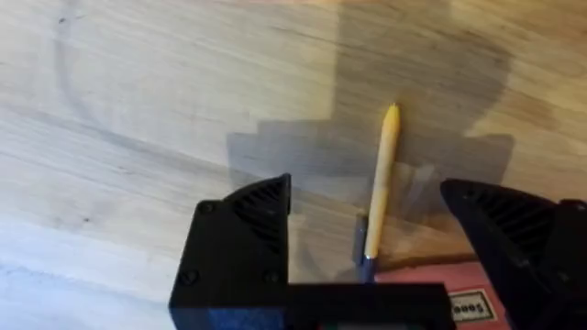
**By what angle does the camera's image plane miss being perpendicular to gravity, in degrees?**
22°.

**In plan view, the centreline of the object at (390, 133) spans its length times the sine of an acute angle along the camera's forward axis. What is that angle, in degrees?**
87°.

